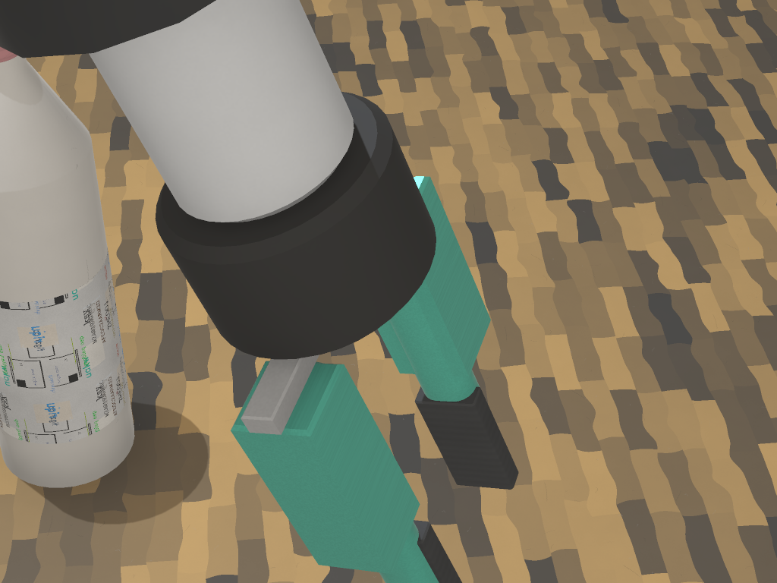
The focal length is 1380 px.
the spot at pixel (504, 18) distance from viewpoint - 1407 mm
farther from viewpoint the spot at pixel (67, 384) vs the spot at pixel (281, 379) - the spot at pixel (67, 384)
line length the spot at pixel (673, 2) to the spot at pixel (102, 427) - 828 mm
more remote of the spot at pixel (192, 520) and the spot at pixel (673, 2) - the spot at pixel (673, 2)
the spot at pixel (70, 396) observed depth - 853 mm
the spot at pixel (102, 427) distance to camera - 884 mm
